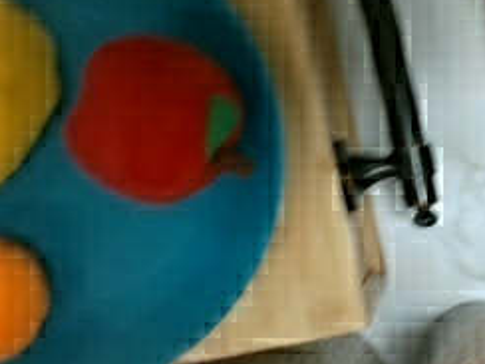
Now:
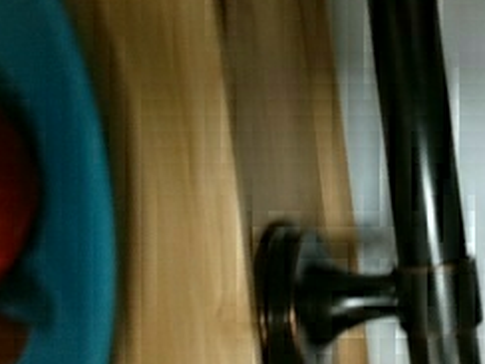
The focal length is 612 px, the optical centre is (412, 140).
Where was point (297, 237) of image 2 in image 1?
[342, 144]
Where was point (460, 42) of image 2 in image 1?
[411, 40]
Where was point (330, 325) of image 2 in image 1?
[362, 180]
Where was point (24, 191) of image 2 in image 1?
[243, 109]
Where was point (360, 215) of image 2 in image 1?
[362, 147]
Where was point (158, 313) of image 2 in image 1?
[291, 165]
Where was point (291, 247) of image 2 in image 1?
[339, 144]
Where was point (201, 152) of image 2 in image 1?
[303, 93]
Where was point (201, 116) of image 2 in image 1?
[302, 77]
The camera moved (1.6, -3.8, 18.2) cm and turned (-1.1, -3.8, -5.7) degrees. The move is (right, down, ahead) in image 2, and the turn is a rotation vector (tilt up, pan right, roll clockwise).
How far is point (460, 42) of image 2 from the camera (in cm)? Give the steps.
In image 1: (411, 40)
Lens distortion: small
Without the rotation = (411, 40) rotated by (1.1, 3.8, 5.7) degrees = (462, 30)
Disparity in y = 30 - 42 = -12 px
Pixels from centre = 30 - 140 = -110 px
Depth = (focal length · move down - pixels from centre · move ahead) / disparity = (612 · (-3.8) - (-110) · 18.2) / (-12) = (-2325.6 - (-2002)) / (-12) = -323.6 / (-12) = 27.0 cm
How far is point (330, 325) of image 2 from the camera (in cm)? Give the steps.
In image 1: (362, 180)
Lens distortion: small
Without the rotation = (362, 180) rotated by (1.1, 3.8, 5.7) degrees = (400, 165)
Disparity in y = 165 - 325 = -160 px
Pixels from centre = 165 - 140 = 25 px
Depth = (focal length · move down - pixels from centre · move ahead) / disparity = (612 · (-3.8) - 25 · 18.2) / (-160) = (-2325.6 - 455) / (-160) = -2780.6 / (-160) = 17.4 cm
